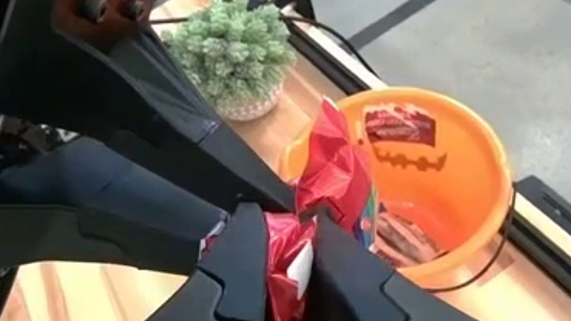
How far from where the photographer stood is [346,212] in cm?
11.9

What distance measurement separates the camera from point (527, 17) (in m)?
1.71

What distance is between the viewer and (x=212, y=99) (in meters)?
0.55

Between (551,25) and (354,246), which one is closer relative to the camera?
(354,246)

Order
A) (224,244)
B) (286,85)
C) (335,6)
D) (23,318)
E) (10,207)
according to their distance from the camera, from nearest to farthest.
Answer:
(224,244) → (10,207) → (23,318) → (286,85) → (335,6)

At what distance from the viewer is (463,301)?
452mm

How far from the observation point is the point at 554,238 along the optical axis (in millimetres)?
452

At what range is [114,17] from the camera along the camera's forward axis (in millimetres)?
118

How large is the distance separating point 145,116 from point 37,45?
26 mm

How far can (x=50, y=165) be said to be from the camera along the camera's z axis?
4.94 inches

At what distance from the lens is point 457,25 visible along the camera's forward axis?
1.76 metres

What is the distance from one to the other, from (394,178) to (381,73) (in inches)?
50.43

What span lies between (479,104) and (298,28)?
104.3cm

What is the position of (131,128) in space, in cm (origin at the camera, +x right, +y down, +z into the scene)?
(-3.4, -0.7, 10.9)

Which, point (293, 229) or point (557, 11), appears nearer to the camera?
point (293, 229)

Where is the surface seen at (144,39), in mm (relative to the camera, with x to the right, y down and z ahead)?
(-38, -33, 131)

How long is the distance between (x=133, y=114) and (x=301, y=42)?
23.20 inches

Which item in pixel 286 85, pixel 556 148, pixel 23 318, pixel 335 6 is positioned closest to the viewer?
pixel 23 318

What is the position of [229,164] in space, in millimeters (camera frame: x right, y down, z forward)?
(-13, 1, 114)

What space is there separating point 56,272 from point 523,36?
1596 millimetres

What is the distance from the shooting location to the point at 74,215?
11.4 cm

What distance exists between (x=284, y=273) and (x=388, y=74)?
168.7cm
